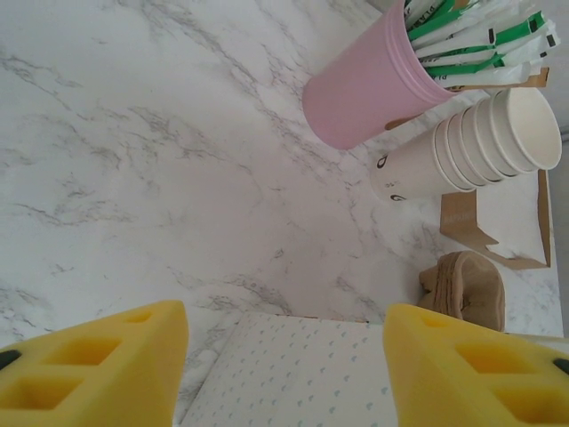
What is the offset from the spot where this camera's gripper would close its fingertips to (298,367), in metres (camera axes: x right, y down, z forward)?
(0.009, 0.068, 0.122)

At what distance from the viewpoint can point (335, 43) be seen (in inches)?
19.08

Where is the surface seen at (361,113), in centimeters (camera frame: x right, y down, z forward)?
(8.5, -10.8, 37.6)

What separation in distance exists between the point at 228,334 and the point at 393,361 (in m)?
0.262

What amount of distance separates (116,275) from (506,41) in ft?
1.266

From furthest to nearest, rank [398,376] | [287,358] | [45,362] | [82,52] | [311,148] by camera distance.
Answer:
[311,148]
[82,52]
[287,358]
[398,376]
[45,362]

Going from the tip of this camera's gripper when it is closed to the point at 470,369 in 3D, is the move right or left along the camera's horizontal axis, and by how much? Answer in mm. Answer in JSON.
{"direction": "right", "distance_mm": 32}

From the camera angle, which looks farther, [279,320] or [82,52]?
[82,52]

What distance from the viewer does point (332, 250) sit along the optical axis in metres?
0.408

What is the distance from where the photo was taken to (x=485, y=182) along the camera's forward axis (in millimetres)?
353

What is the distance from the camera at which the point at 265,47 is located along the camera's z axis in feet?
1.373

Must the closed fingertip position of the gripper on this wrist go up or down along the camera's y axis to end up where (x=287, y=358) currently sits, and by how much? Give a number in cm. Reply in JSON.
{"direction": "down", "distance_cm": 6.8}

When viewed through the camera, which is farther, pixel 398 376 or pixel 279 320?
pixel 279 320

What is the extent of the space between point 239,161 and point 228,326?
16.7cm

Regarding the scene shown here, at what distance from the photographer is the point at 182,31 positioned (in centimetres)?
36.5

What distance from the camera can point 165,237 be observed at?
1.031ft

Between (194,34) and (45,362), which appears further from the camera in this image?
(194,34)

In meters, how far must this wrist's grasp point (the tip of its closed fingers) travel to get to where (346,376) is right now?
0.113

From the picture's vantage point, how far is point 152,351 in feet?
0.240

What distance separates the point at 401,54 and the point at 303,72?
160 millimetres

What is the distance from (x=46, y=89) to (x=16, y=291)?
0.542 feet

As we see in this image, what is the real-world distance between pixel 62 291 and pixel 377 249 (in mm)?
344

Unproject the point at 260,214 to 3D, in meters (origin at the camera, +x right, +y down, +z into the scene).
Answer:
(-0.024, 0.002, 0.369)

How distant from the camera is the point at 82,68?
1.004 feet

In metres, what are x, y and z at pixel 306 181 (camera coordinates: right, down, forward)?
(0.028, -0.037, 0.409)

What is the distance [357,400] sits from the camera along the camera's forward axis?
171 millimetres

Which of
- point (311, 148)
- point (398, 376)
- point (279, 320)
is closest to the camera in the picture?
point (398, 376)
